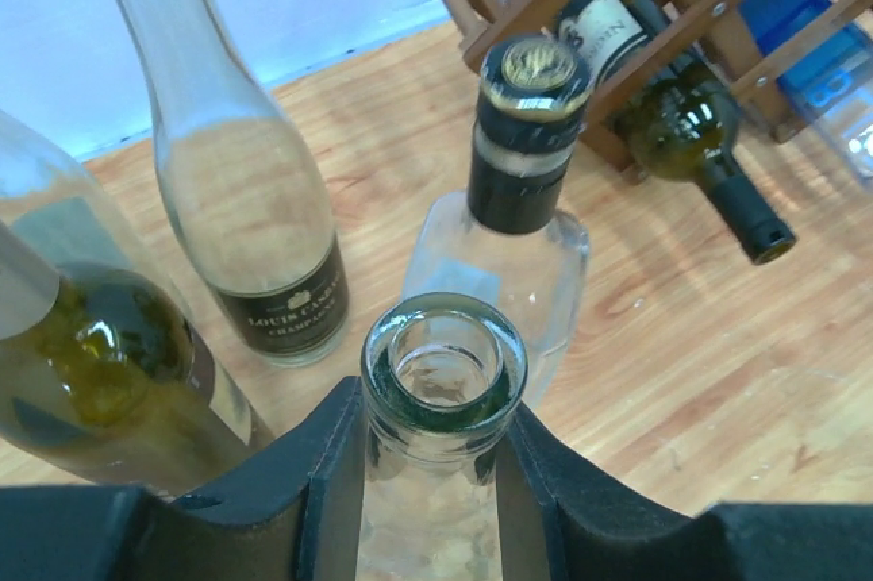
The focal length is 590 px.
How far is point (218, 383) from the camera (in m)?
0.252
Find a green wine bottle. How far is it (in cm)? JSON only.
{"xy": [676, 124], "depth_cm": 39.3}
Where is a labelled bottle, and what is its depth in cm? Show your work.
Pixel: (246, 196)
Endpoints: (164, 200), (304, 144)
Apparent span = √((304 − 164)² + (200 − 144)²) = 151 px
Actual span ≈ 7.0 cm
Depth = focal length × actual span / apparent span = 590 × 7.0 / 151 = 27.4 cm
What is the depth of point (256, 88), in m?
0.253
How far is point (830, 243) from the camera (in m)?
0.467
